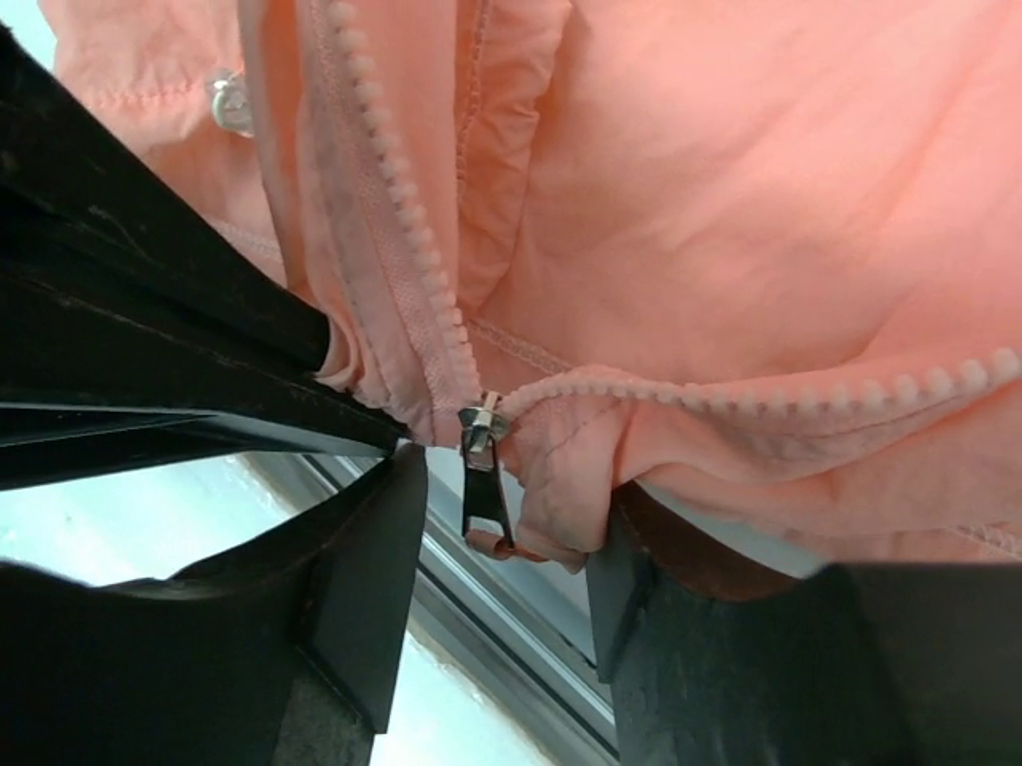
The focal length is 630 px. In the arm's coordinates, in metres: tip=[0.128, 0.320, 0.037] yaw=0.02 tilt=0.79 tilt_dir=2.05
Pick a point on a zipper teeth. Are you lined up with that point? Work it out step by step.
Zipper teeth: at (395, 168)
Where the gripper would land if lowered vertically: (533, 438)
Error right in the image ≈ 0.007 m (measured in the arm's xy plane; from this camera angle, the point appears left of the landing spot)
Error up in the image ≈ 0.059 m
Image right, in the arm's axes = (cos(yaw), sin(yaw)) = (cos(0.02), sin(0.02)) = (1.000, 0.020)
Image up, in the arm's axes = (-sin(yaw), cos(yaw)) = (-0.020, 1.000)
Move = error right × image right + error up × image up = 0.007 × (1.000, 0.020) + 0.059 × (-0.020, 1.000) = (0.006, 0.059) m
Goal = tip + move = (0.128, 0.320) + (0.006, 0.059) = (0.134, 0.379) m
Length of the move = √(0.006² + 0.059²) = 0.059 m
Lined up (within 0.02 m)? 0.059 ≥ 0.02, so no
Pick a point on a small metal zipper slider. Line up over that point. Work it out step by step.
Small metal zipper slider: at (484, 426)
Where the gripper would land if lowered vertically: (533, 438)
Error right in the image ≈ 0.012 m (measured in the arm's xy plane; from this camera angle, the point appears left of the landing spot)
Error up in the image ≈ 0.016 m
Image right, in the arm's axes = (cos(yaw), sin(yaw)) = (cos(0.02), sin(0.02)) = (1.000, 0.020)
Image up, in the arm's axes = (-sin(yaw), cos(yaw)) = (-0.020, 1.000)
Move = error right × image right + error up × image up = 0.012 × (1.000, 0.020) + 0.016 × (-0.020, 1.000) = (0.012, 0.016) m
Goal = tip + move = (0.128, 0.320) + (0.012, 0.016) = (0.140, 0.336) m
Length of the move = √(0.012² + 0.016²) = 0.02000 m
Already lined up (within 0.02 m)? 0.02000 ≥ 0.02, so no
